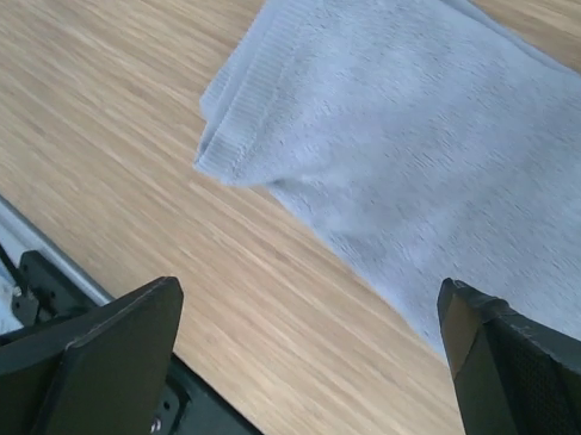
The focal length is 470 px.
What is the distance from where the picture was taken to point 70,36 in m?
0.356

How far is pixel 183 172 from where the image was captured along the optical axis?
1.022 feet

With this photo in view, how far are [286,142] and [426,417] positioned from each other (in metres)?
0.162

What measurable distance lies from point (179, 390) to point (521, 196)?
0.257m

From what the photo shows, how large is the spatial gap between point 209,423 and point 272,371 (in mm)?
72

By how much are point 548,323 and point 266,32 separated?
0.191 metres

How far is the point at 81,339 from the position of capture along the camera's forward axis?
9.6 cm

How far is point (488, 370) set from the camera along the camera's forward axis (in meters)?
0.106

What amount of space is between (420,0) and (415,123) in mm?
55

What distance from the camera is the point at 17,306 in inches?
16.45

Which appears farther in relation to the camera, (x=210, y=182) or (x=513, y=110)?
(x=210, y=182)

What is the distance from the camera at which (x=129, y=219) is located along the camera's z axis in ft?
1.132

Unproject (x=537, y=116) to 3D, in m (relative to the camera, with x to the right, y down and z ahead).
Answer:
(0.107, -0.044, 0.197)

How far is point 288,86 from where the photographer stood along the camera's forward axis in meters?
0.236

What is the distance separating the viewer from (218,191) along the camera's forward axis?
297 millimetres

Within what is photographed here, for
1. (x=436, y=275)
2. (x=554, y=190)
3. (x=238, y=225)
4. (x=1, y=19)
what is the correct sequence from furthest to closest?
1. (x=1, y=19)
2. (x=238, y=225)
3. (x=436, y=275)
4. (x=554, y=190)

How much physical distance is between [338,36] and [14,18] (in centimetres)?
29.9

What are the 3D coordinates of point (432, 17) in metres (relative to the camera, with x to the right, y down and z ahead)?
(0.065, -0.092, 0.214)

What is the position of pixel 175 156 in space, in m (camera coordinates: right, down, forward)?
(-0.075, -0.040, 0.314)

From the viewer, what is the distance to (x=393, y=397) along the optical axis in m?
0.248

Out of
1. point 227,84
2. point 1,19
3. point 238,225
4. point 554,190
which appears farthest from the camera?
point 1,19

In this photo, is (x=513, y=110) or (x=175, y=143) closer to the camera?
(x=513, y=110)
